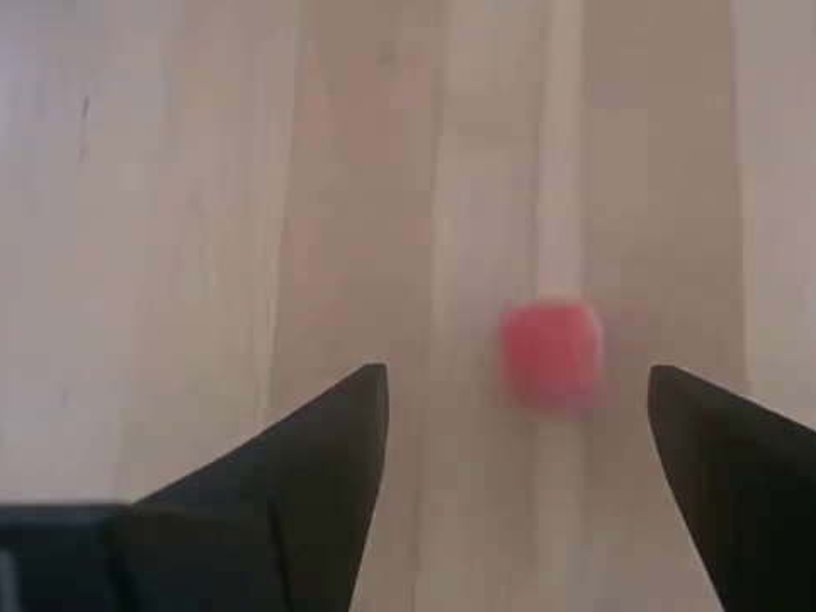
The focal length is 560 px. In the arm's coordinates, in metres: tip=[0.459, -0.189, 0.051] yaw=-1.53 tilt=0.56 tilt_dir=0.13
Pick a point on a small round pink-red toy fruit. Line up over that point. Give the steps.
Small round pink-red toy fruit: pixel (549, 332)
Where the gripper would land: (501, 402)
Gap right in the image ~ 0.014 m
Gap up in the image ~ 0.019 m
Image right, in the arm's axes = (cos(yaw), sin(yaw)) = (cos(-1.53), sin(-1.53)) = (0.041, -0.999)
Image up, in the arm's axes = (-sin(yaw), cos(yaw)) = (0.999, 0.041)
Move = gap right * image right + gap up * image up = 0.014 * (0.041, -0.999) + 0.019 * (0.999, 0.041) = (0.020, -0.013) m
New position = tip + move = (0.459, -0.189) + (0.020, -0.013) = (0.479, -0.202) m
Distance to move = sqrt(0.020**2 + (-0.013)**2) = 0.024 m
Lined up before moving (within 0.02 m)? 0.024 >= 0.02, so no
